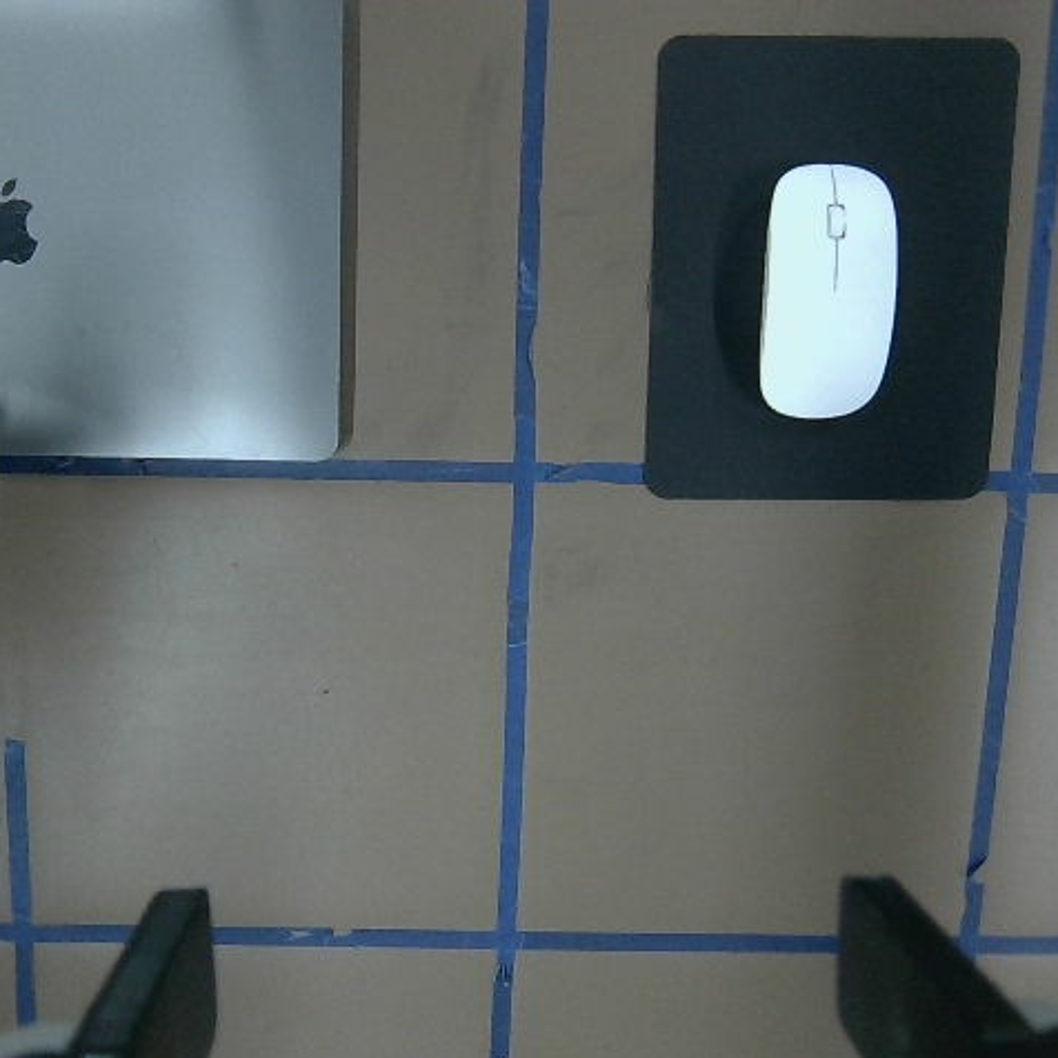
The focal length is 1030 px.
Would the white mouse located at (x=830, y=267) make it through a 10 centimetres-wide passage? yes
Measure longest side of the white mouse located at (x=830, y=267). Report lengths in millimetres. approximately 113 millimetres
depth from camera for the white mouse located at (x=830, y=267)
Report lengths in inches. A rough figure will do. approximately 18 inches
